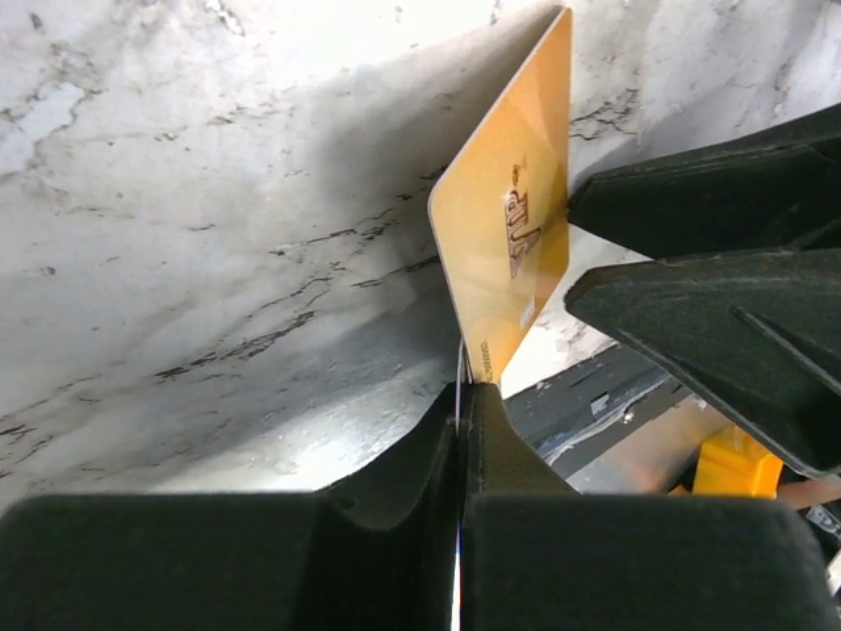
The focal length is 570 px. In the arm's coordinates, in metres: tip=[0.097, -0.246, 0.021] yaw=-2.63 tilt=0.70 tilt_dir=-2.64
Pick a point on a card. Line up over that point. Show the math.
Card: pixel (511, 237)
Spot straight below the gripper: (427, 352)
Gap right in the picture ≈ 0.018 m
Gap up in the picture ≈ 0.039 m
Picture right, in the arm's axes = (cos(yaw), sin(yaw)) = (cos(-2.63), sin(-2.63)) = (-0.872, -0.490)
Picture up, in the arm's axes = (-sin(yaw), cos(yaw)) = (0.490, -0.872)
Move = gap right * picture right + gap up * picture up = 0.018 * (-0.872, -0.490) + 0.039 * (0.490, -0.872) = (0.003, -0.043) m
Target = tip + move = (0.097, -0.246) + (0.003, -0.043) = (0.100, -0.289) m
Length of the move = sqrt(0.003^2 + (-0.043)^2) = 0.043 m
Lined up before the move (within 0.02 m)? 0.043 >= 0.02, so no
